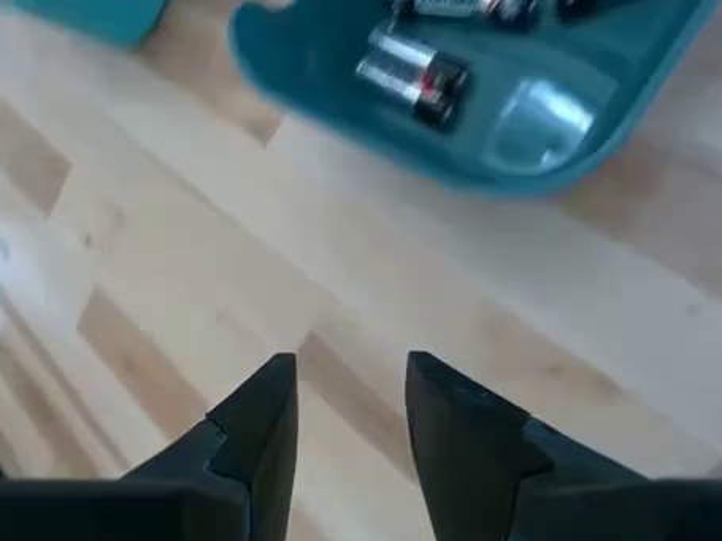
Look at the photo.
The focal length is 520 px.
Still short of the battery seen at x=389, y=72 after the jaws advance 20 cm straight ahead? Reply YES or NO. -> NO
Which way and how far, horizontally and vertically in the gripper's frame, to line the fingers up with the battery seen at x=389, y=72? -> It's 2.8 cm to the right and 6.8 cm up.
